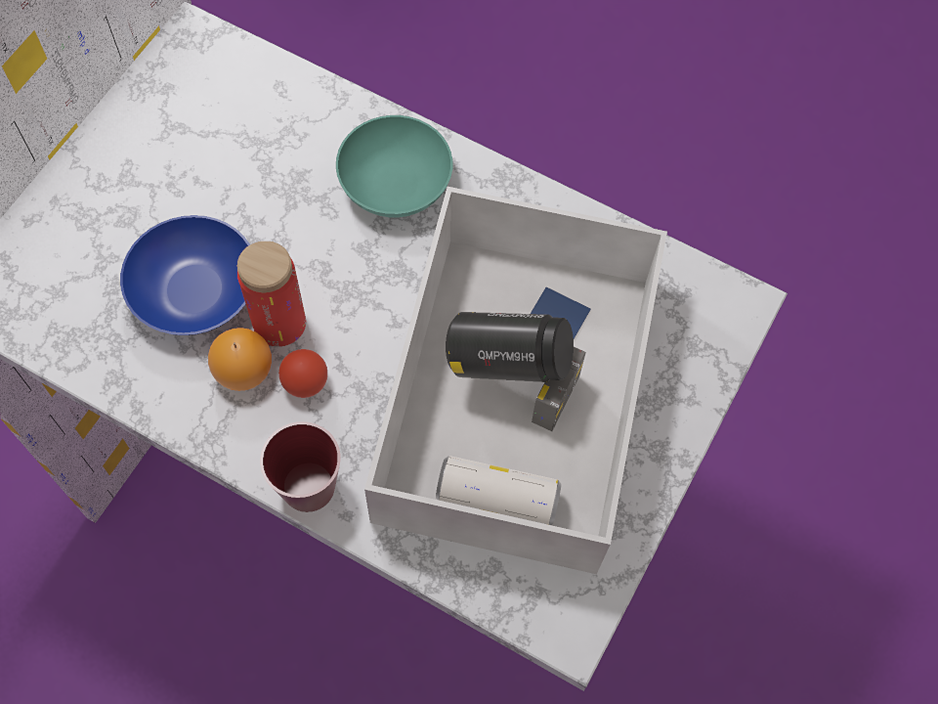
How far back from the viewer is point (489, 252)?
1536 millimetres

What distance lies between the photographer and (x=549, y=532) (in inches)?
50.05

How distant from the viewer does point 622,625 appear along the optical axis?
2202 millimetres

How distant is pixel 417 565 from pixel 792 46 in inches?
72.26

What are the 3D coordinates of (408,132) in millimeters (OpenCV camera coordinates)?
(-77, -281, 1580)

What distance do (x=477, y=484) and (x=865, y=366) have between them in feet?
4.355

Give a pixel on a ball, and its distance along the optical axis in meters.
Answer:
(303, 373), 1.405 meters

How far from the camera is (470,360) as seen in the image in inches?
53.76

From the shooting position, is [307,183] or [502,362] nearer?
[502,362]

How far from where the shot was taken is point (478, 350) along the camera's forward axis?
1358 mm

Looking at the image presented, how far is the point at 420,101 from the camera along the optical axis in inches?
104.98

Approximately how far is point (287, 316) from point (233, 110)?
36.1cm

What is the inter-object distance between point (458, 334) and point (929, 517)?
1.317 m

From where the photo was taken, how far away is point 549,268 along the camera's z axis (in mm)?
1528

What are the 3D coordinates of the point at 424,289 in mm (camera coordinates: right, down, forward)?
(-50, -70, 1380)

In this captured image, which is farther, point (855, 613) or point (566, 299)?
point (855, 613)

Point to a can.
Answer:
(498, 490)

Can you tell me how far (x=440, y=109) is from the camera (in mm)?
2659

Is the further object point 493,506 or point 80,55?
point 80,55
